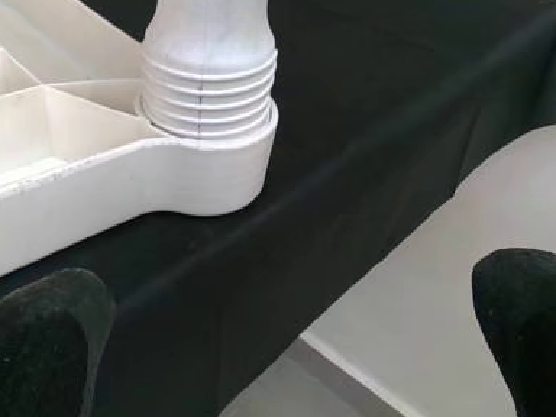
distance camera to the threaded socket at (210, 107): 22 cm
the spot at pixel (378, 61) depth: 40 cm
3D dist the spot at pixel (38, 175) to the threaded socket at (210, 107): 7 cm
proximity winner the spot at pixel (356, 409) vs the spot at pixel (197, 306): The spot at pixel (197, 306)
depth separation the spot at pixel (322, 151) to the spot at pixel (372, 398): 63 cm
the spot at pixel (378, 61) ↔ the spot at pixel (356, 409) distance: 72 cm
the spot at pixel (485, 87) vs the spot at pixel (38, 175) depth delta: 24 cm
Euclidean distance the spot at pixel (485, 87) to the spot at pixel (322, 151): 19 cm
